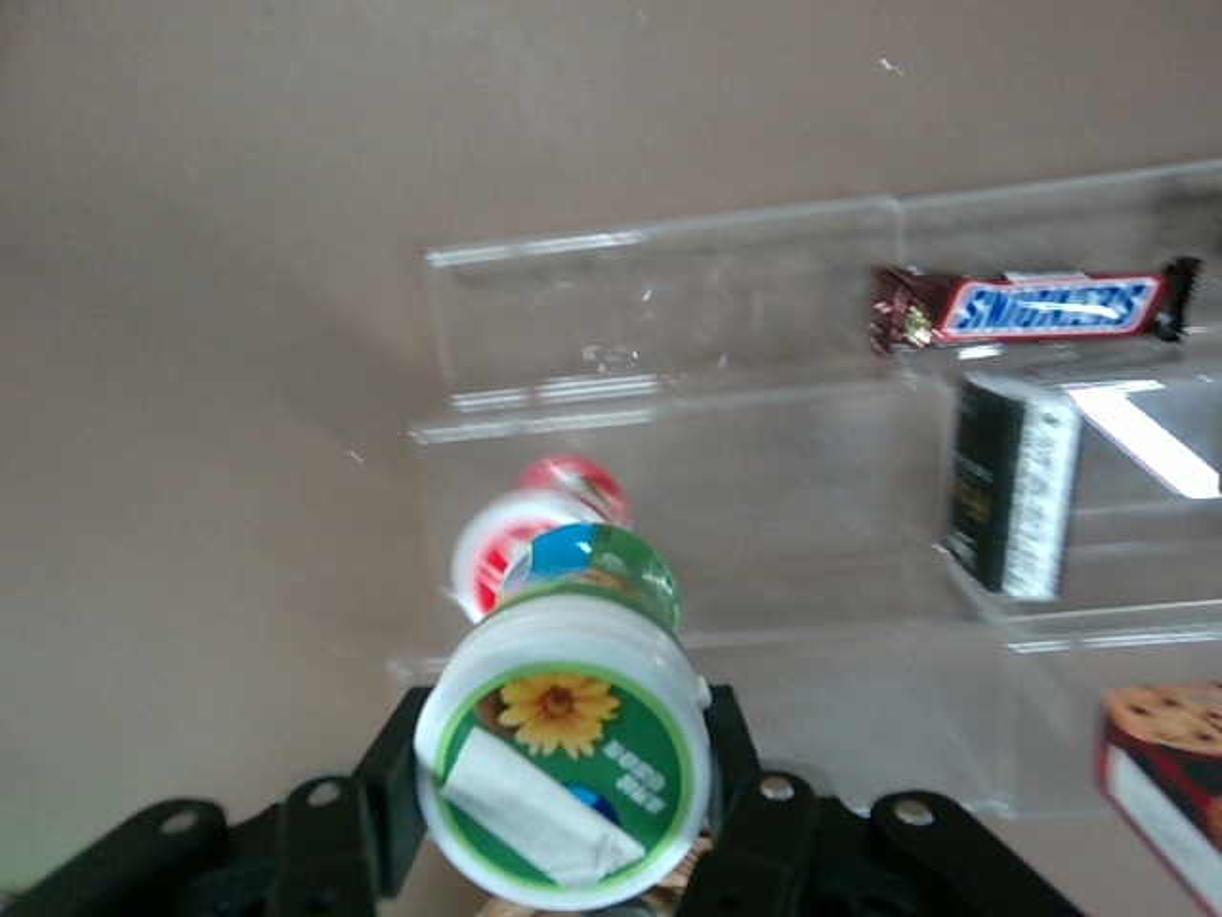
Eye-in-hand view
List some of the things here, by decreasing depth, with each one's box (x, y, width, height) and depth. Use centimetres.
1. clear plastic tiered shelf: [391, 162, 831, 652], 40.0 cm
2. Snickers candy bar: [871, 256, 330, 97], 34.3 cm
3. red and white canister: [451, 455, 179, 168], 25.7 cm
4. red cookie box: [1098, 682, 124, 235], 23.1 cm

